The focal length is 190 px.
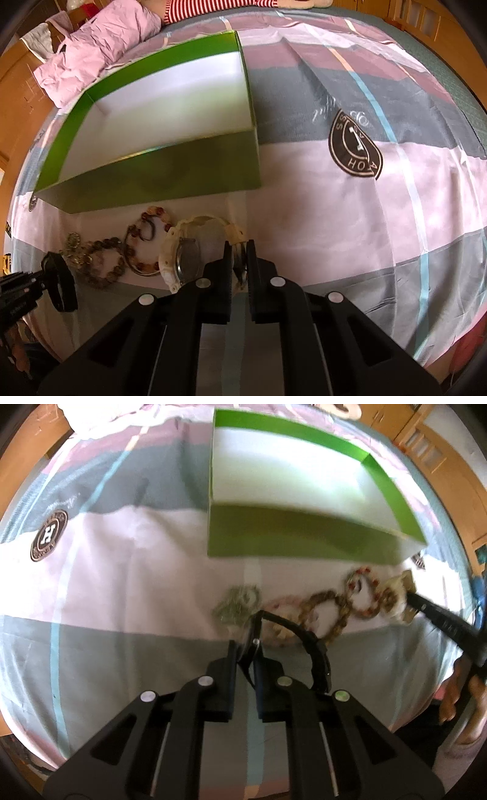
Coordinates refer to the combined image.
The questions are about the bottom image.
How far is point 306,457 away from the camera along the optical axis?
238 mm

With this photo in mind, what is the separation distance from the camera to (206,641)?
0.14 m

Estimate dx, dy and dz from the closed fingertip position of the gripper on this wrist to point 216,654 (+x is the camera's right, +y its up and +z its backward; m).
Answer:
(-0.021, -0.010, -0.013)

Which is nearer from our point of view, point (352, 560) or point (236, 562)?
point (236, 562)

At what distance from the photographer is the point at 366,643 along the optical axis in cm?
17.2

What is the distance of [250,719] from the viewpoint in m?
0.13

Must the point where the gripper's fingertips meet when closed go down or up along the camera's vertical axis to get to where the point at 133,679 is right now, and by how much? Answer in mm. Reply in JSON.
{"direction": "down", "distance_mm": 32}

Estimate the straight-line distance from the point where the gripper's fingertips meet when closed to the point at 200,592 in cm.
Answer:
5.8

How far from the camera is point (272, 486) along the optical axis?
20.8cm

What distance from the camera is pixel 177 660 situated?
136 mm

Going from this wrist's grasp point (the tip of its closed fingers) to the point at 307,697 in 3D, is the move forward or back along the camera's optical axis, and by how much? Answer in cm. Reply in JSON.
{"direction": "back", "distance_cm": 6.8}

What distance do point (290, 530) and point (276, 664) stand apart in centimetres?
9.7

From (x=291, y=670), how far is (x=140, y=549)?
17.8 cm

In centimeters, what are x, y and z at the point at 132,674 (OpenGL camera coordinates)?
(-9.1, -6.3, -12.5)

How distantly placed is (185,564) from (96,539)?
0.11m

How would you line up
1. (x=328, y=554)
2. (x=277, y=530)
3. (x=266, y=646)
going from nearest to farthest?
(x=277, y=530) < (x=266, y=646) < (x=328, y=554)

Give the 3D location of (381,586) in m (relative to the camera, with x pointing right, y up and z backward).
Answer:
(0.175, 0.014, -0.192)

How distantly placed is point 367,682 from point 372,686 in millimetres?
12

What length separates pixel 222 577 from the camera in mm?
162

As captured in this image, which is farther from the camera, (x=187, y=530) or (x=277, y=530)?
(x=187, y=530)

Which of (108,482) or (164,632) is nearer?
(164,632)

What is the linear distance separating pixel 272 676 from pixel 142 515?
190mm

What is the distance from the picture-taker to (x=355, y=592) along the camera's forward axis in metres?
0.19

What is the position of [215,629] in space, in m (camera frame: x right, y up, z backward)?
(-0.023, -0.025, -0.149)

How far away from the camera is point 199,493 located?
18.4 cm

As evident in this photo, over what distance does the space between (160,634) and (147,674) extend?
36mm

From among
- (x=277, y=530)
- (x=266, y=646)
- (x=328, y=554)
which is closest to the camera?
(x=277, y=530)
